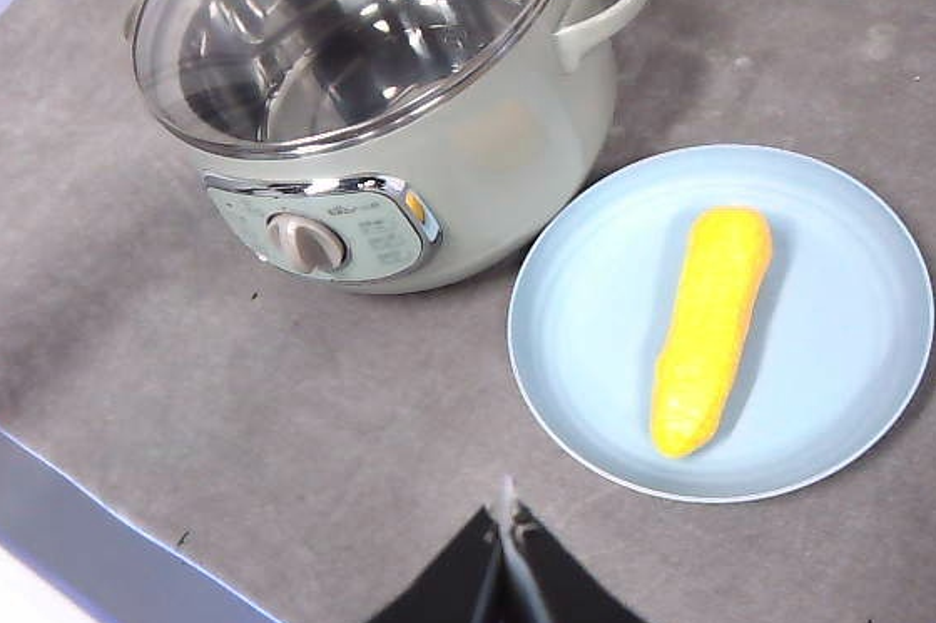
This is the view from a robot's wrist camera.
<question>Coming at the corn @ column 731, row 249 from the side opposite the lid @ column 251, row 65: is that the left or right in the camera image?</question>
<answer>right</answer>
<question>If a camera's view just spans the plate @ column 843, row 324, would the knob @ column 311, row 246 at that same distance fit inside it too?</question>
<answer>yes</answer>
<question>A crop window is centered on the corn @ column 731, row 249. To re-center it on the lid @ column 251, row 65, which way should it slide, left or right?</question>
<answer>left</answer>
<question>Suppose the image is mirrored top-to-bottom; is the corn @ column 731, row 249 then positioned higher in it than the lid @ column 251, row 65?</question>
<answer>yes</answer>
